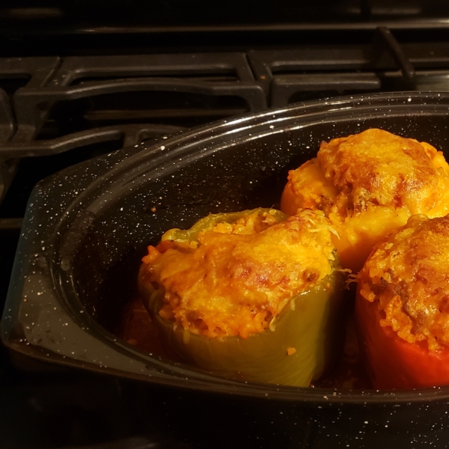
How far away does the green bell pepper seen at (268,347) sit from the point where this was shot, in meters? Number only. 0.34
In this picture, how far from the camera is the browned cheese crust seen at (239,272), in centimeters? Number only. 34
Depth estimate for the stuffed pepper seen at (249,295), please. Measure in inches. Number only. 13
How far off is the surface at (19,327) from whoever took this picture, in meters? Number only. 0.31
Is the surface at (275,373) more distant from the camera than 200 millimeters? Yes.
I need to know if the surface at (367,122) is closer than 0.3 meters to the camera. No.
